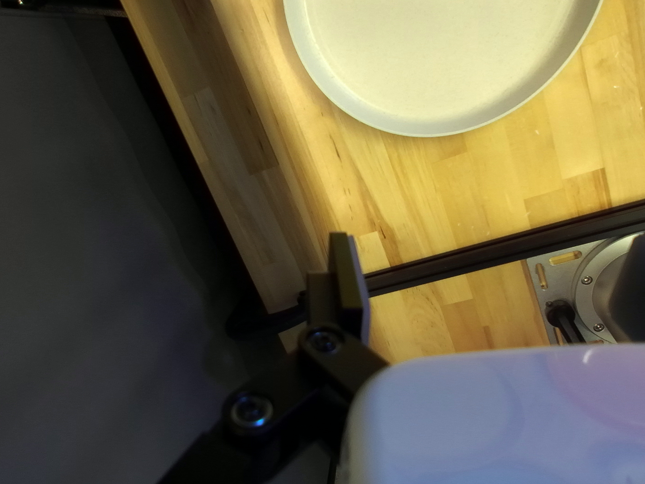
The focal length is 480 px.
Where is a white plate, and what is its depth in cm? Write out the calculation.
Position in the image: (435, 62)
Endpoints: (306, 68), (562, 68)
Size in pixels = 562 - 306 = 256 px
Physical size ≈ 21.4 cm
Depth = focal length * physical size / size in pixels = 480 * 21.4 / 256 = 40.1 cm
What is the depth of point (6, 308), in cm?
36.5
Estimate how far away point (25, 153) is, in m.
0.429
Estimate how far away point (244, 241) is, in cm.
53.5
